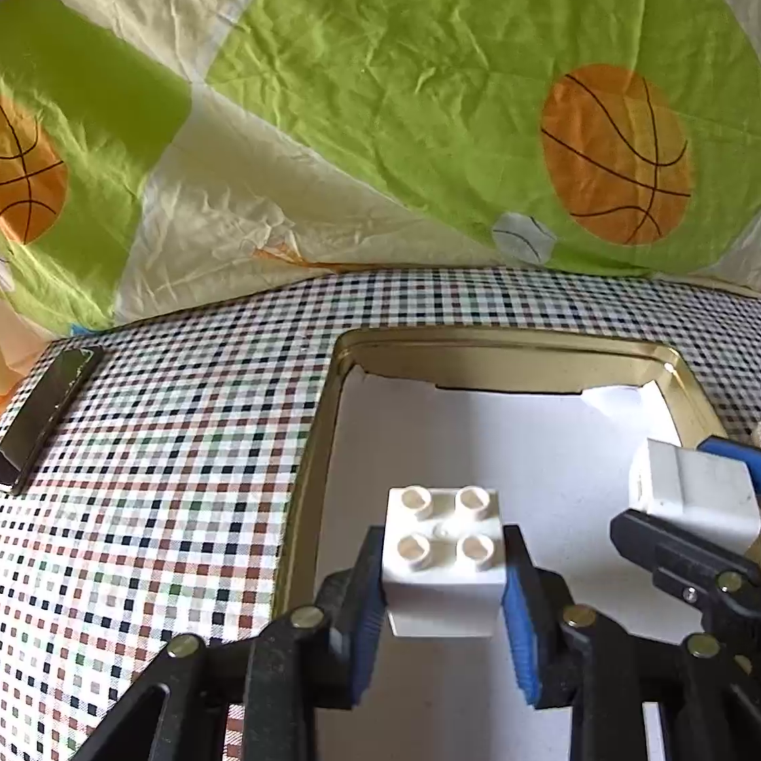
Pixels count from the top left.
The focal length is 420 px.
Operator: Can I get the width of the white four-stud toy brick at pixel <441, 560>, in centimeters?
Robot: I'd estimate 3.1 centimeters.
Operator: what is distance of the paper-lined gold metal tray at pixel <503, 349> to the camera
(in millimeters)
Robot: Its depth is about 229 millimeters.
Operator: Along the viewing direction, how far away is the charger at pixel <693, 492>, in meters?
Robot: The camera is 0.121 meters from the charger at pixel <693, 492>.
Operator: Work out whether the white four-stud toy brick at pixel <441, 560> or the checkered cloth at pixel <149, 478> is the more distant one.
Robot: Farther: the checkered cloth
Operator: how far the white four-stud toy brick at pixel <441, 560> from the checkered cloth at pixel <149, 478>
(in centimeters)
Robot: approx 20.2 centimeters
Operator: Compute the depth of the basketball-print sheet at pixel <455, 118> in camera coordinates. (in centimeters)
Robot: Roughly 22.7 centimeters from the viewpoint.
